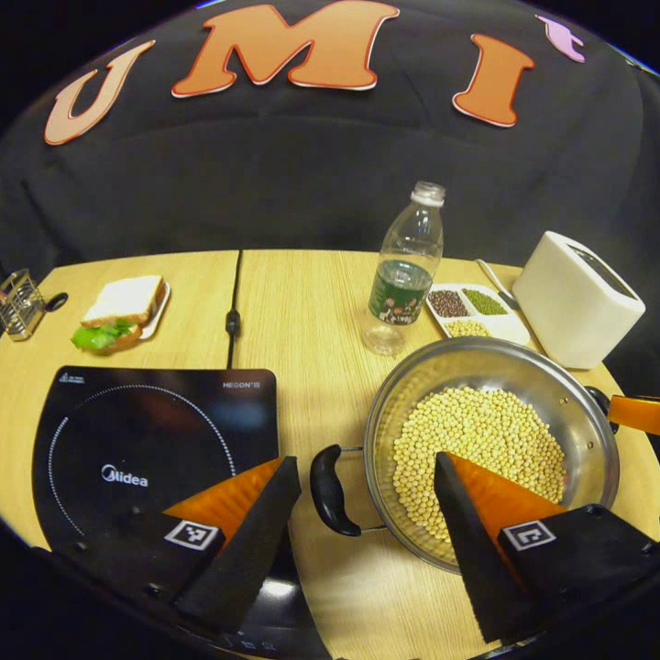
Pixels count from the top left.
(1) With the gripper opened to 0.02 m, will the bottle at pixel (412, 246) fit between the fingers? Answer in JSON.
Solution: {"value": false}
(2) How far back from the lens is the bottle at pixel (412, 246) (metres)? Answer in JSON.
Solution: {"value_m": 0.26}
